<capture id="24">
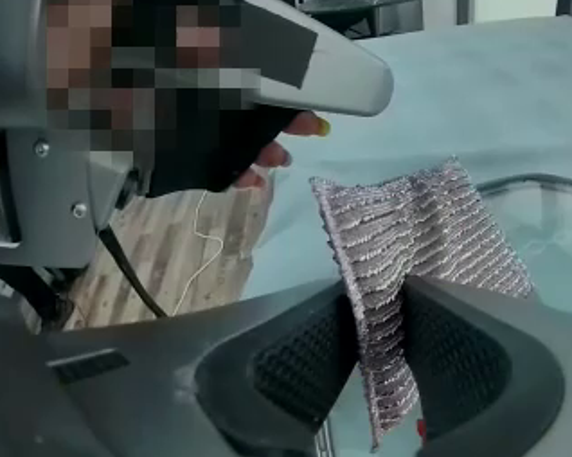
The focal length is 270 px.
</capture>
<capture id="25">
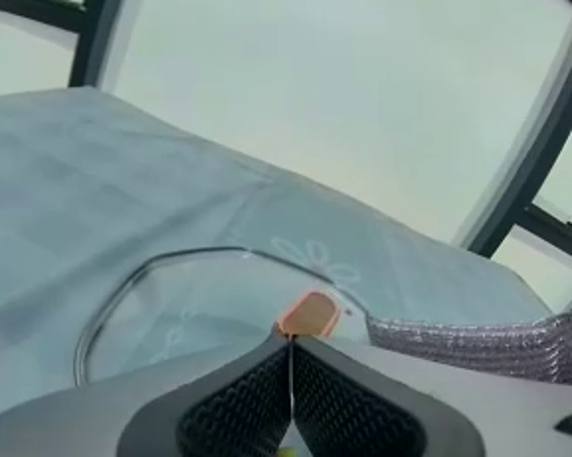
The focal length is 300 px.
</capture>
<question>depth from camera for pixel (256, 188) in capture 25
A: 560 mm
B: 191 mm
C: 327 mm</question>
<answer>A</answer>
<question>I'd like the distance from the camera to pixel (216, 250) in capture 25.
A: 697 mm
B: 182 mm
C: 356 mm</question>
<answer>C</answer>
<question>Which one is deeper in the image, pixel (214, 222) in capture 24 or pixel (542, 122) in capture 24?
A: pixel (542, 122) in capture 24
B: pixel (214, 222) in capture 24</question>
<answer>B</answer>
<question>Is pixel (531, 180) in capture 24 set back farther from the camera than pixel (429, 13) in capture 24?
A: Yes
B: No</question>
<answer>B</answer>
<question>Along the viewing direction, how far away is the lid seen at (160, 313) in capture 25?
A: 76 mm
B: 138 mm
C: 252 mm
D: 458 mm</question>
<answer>C</answer>
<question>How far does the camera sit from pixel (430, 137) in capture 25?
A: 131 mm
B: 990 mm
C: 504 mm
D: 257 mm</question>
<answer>B</answer>
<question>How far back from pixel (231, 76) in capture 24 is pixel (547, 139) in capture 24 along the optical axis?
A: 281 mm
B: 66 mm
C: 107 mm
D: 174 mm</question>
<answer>C</answer>
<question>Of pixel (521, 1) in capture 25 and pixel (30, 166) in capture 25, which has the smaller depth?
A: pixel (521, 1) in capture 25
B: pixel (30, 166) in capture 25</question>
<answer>B</answer>
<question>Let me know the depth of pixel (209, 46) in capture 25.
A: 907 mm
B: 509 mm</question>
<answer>A</answer>
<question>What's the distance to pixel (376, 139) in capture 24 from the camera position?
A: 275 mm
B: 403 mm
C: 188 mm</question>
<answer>A</answer>
